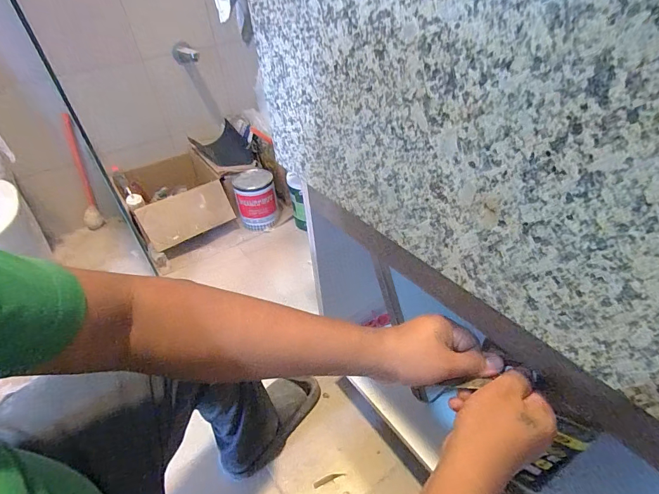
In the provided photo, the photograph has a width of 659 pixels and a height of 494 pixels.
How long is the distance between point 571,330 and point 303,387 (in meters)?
0.777

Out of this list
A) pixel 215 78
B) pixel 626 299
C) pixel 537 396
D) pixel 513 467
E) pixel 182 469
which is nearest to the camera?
pixel 626 299

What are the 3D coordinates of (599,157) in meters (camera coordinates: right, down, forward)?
(0.146, -0.048, 0.191)

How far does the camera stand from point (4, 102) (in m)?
1.335

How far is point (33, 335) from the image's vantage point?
248 millimetres

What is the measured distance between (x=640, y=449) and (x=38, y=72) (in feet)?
5.712

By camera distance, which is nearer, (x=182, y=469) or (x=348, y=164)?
(x=348, y=164)

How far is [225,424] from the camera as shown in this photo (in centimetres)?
70.8

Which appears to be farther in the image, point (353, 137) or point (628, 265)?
point (353, 137)

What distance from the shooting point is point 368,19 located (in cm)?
28.2

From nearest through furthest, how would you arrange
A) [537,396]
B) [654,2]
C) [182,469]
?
[654,2], [537,396], [182,469]

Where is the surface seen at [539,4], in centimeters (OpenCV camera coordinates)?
(10.8, -12.5, 18.4)

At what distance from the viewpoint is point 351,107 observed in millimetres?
344

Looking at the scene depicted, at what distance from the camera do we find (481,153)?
0.250 m

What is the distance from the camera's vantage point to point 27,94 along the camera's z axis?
4.315 feet

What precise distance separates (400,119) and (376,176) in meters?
0.071

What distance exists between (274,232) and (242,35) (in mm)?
764

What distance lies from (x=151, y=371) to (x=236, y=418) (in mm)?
434

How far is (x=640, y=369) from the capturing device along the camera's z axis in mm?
222

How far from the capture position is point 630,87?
0.168 meters

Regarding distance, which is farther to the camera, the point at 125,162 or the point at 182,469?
the point at 125,162

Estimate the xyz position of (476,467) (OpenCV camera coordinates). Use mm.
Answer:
(115, 173, 277)

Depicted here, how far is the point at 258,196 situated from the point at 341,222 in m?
1.017
